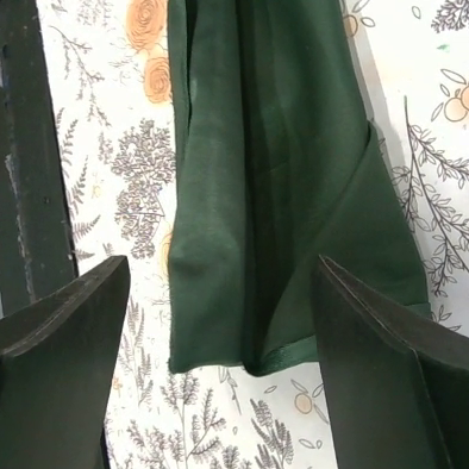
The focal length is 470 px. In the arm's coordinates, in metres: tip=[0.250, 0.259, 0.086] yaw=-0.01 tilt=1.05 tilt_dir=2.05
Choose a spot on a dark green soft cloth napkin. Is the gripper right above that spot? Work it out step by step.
Dark green soft cloth napkin: pixel (283, 183)
Spot straight below the gripper: (309, 253)
Gap right in the picture ≈ -0.017 m
Gap up in the picture ≈ 0.030 m
Picture right, in the arm's axes = (cos(yaw), sin(yaw)) = (cos(-0.01), sin(-0.01)) = (1.000, -0.010)
Picture up, in the arm's axes = (-sin(yaw), cos(yaw)) = (0.010, 1.000)
Move = gap right · picture right + gap up · picture up = -0.017 · (1.000, -0.010) + 0.030 · (0.010, 1.000) = (-0.017, 0.030) m
Goal = tip + move = (0.250, 0.259) + (-0.017, 0.030) = (0.233, 0.289) m
Distance to move = √((-0.017)² + 0.030²) = 0.034 m
Lined up (within 0.02 m)? 0.034 ≥ 0.02, so no
